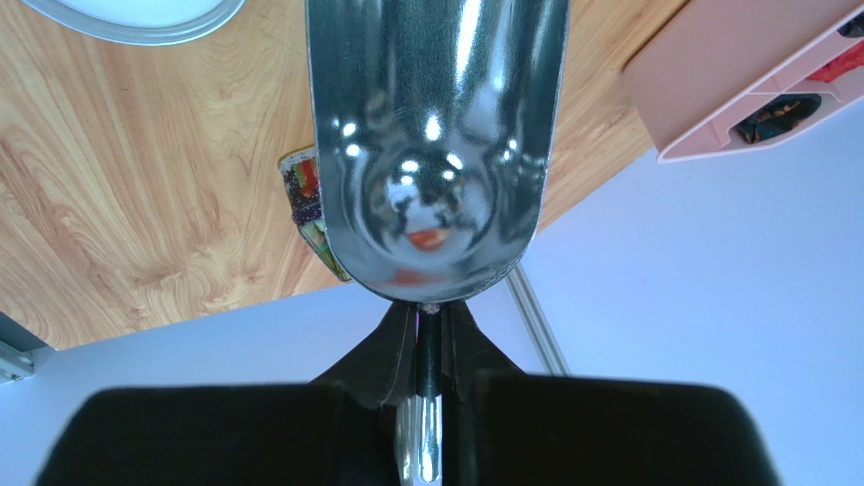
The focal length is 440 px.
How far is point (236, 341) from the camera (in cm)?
61.4
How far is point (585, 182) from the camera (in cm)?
61.8
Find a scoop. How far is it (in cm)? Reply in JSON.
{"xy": [436, 71], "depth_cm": 9.7}
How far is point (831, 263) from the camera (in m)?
0.444
